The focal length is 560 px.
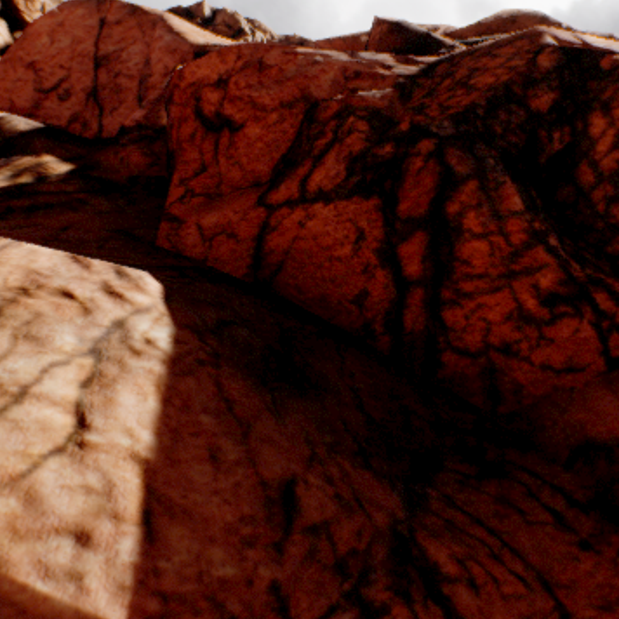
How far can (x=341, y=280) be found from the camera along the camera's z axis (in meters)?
11.3

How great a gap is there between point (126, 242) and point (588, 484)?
10701 mm

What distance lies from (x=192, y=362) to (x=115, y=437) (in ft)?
4.05

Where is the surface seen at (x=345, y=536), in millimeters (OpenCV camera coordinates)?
(421, 2408, 6183)

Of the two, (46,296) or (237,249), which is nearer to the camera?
(46,296)

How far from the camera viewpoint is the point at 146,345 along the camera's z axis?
660cm

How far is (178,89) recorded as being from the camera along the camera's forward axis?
581 inches

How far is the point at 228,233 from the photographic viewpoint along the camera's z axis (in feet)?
41.5

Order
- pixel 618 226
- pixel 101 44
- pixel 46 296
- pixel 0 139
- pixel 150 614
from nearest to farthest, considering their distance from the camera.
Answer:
pixel 150 614 < pixel 46 296 < pixel 618 226 < pixel 0 139 < pixel 101 44

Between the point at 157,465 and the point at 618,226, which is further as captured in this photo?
the point at 618,226

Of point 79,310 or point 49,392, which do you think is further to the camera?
point 79,310

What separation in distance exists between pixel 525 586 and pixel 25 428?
572 cm

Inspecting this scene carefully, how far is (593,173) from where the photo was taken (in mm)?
10259

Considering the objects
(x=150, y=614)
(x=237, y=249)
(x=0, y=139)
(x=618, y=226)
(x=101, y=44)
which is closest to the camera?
(x=150, y=614)

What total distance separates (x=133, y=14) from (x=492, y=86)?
25864 mm

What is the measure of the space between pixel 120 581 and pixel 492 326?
7.12 meters

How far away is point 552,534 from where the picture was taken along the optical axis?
7430mm

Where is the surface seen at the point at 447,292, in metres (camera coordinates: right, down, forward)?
(2.64, -0.34, 10.27)

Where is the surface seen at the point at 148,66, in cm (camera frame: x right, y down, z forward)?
(-751, -1164, 2673)

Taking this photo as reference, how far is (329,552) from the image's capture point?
20.0ft

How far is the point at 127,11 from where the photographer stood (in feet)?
99.1

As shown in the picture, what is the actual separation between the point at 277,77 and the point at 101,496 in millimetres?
10918

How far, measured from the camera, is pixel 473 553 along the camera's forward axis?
264 inches
